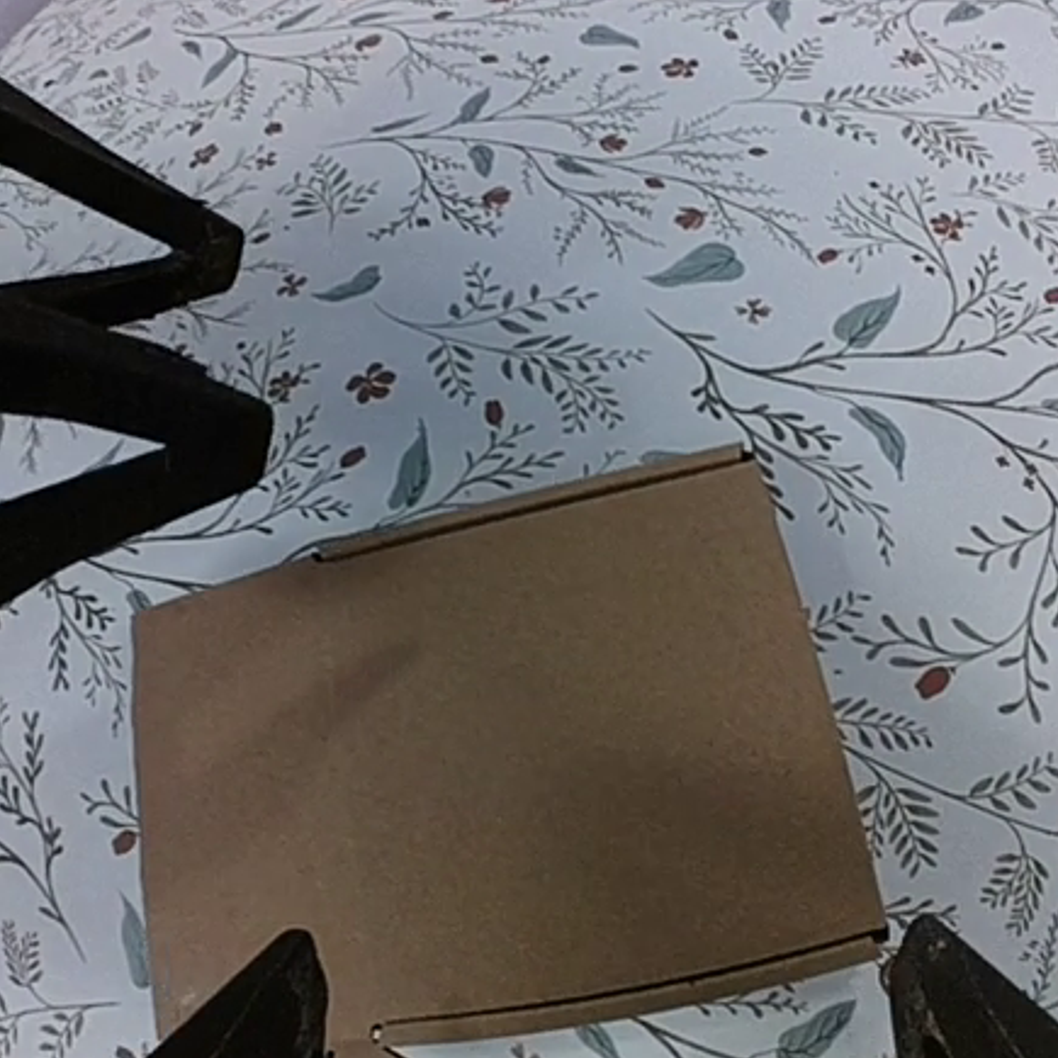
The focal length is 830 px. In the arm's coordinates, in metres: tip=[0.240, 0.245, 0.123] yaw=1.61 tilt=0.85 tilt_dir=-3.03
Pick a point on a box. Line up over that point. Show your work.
Box: at (514, 747)
Spot straight below the gripper: (631, 947)
Offset right in the image ≈ -0.021 m
Offset up in the image ≈ 0.039 m
Image right, in the arm's axes = (cos(yaw), sin(yaw)) = (cos(1.61), sin(1.61)) = (-0.039, 0.999)
Image up, in the arm's axes = (-sin(yaw), cos(yaw)) = (-0.999, -0.039)
Move = offset right × image right + offset up × image up = -0.021 × (-0.039, 0.999) + 0.039 × (-0.999, -0.039) = (-0.038, -0.023) m
Goal = tip + move = (0.240, 0.245) + (-0.038, -0.023) = (0.202, 0.222) m
Distance to move = √((-0.038)² + (-0.023)²) = 0.044 m
Lined up to begin with (within 0.02 m)? 0.044 ≥ 0.02, so no
